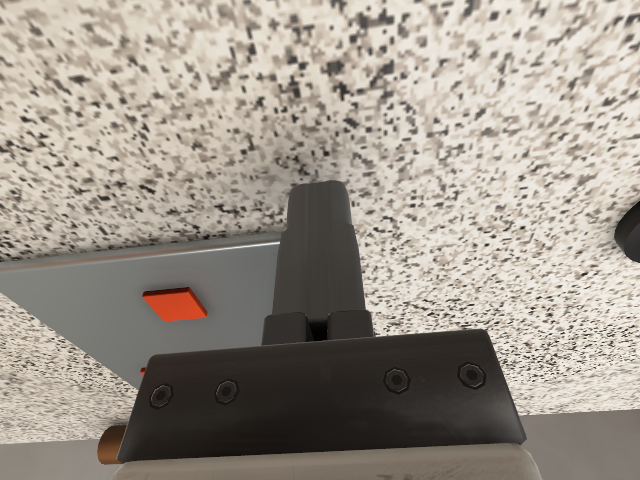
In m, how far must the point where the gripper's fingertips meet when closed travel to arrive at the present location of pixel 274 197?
0.03

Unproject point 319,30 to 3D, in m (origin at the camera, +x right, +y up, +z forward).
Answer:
(0.000, 0.062, 0.105)

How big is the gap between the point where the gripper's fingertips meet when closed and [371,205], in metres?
0.04

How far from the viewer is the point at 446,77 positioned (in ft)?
0.38

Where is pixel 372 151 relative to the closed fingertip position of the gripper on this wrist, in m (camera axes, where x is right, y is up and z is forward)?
(0.020, 0.019, 0.007)

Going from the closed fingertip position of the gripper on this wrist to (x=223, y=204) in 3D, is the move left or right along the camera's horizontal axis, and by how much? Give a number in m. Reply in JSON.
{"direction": "left", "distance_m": 0.042}

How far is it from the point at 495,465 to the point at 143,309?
195mm

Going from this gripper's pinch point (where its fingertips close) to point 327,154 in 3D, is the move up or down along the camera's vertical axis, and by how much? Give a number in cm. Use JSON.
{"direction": "up", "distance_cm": 1.8}

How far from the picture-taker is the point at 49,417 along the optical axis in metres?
0.36

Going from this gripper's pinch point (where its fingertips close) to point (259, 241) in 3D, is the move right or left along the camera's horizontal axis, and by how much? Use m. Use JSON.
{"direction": "left", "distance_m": 0.028}

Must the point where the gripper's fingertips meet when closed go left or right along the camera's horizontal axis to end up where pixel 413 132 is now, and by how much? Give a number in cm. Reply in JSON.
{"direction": "right", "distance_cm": 3.4}

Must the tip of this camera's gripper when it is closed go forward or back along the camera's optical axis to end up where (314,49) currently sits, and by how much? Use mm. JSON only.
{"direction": "back", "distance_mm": 20}

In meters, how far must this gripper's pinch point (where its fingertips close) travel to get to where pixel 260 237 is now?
0.05

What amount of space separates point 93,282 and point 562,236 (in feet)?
0.77

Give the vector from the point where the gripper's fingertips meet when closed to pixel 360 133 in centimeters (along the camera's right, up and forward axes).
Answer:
(1.5, 2.4, 0.1)

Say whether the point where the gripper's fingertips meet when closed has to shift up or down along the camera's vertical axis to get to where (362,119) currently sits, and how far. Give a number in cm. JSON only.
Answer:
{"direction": "up", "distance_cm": 2.8}

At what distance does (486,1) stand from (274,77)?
0.215 feet

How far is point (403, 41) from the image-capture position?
0.354ft

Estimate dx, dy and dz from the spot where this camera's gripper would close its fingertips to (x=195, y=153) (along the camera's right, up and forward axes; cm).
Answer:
(-4.8, 1.8, 0.6)

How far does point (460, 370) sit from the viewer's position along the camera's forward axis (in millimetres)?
63
